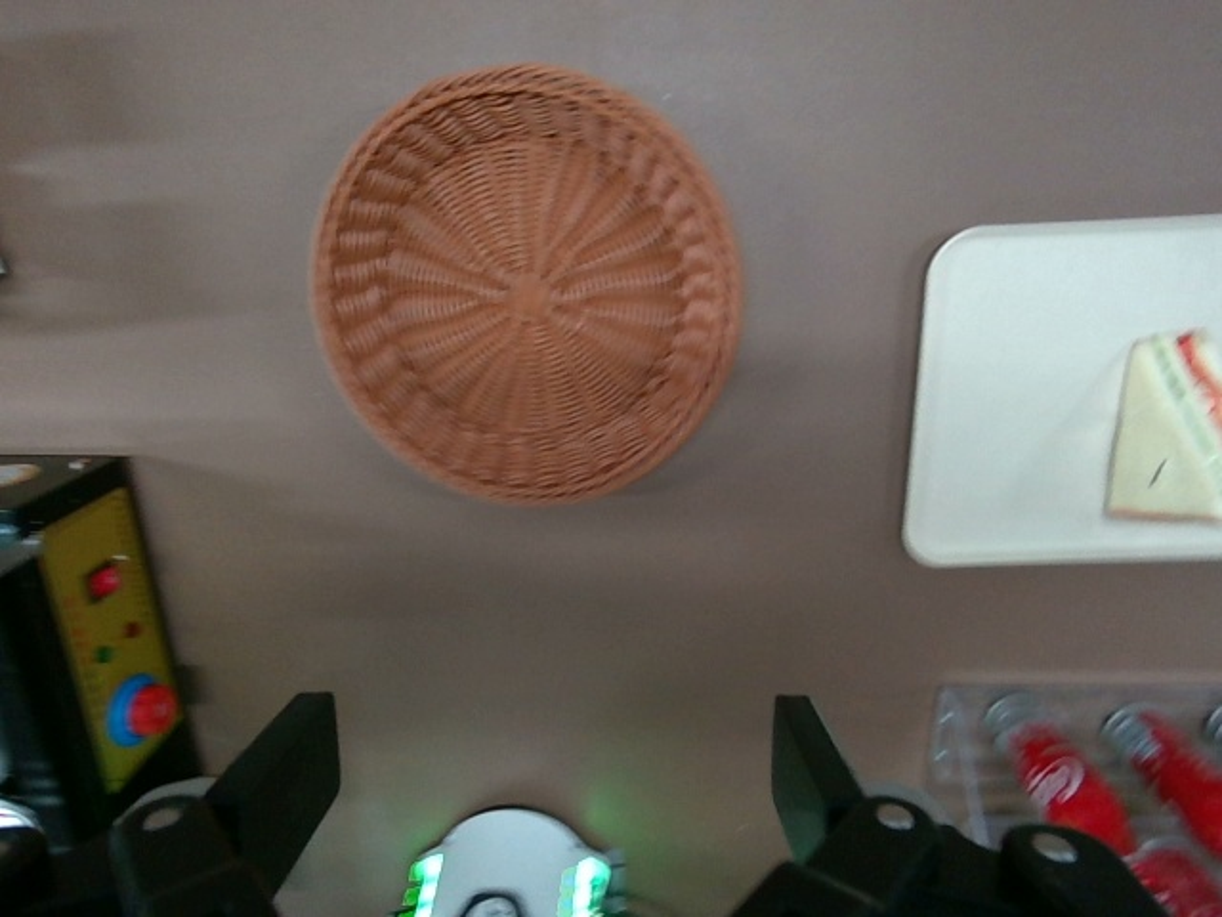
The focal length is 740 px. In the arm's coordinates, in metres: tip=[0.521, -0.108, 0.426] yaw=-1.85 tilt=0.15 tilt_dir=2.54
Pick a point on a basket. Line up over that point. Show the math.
Basket: at (527, 281)
Spot straight below the gripper: (622, 368)
Offset right in the picture ≈ -0.068 m
Offset up in the picture ≈ 0.064 m
Picture right, in the arm's axes = (cos(yaw), sin(yaw)) = (cos(-1.85), sin(-1.85)) = (-0.276, -0.961)
Picture up, in the arm's axes = (-sin(yaw), cos(yaw)) = (0.961, -0.276)
Move = offset right × picture right + offset up × picture up = -0.068 × (-0.276, -0.961) + 0.064 × (0.961, -0.276) = (0.080, 0.048) m
Target = tip + move = (0.521, -0.108) + (0.080, 0.048) = (0.601, -0.060) m
Length of the move = √(0.080² + 0.048²) = 0.093 m
Already lined up (within 0.02 m)? 0.093 ≥ 0.02, so no
